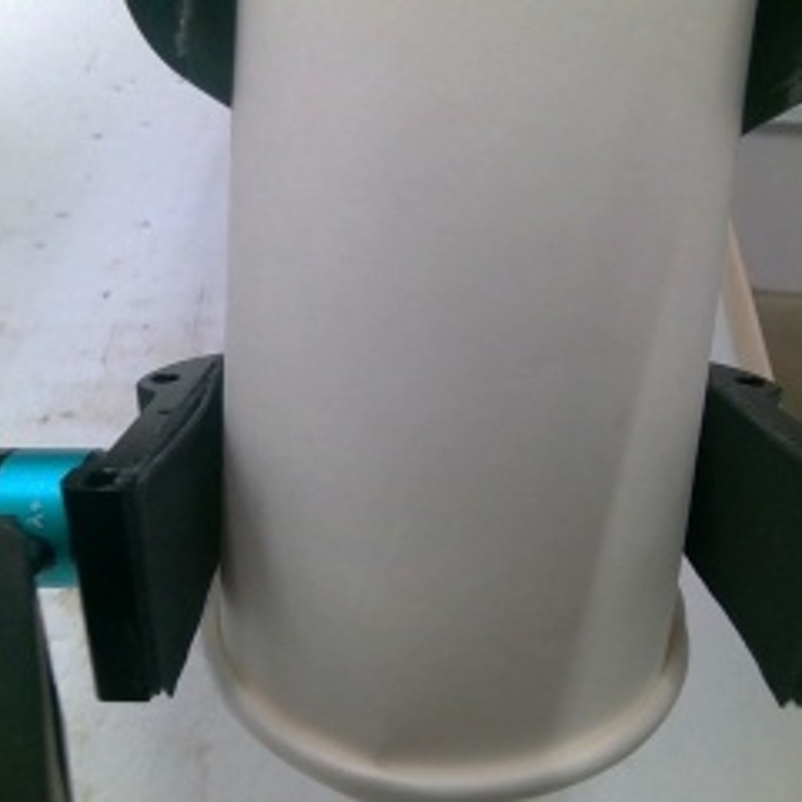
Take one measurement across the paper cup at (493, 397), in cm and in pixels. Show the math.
Physical size ≈ 5.7 cm
Edges: (223, 385), (704, 407)
Size in the image = √((704 - 223)² + (407 - 385)²) = 482 px
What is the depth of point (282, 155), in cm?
7.4
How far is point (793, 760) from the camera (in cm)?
16.0
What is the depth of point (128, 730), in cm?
17.3
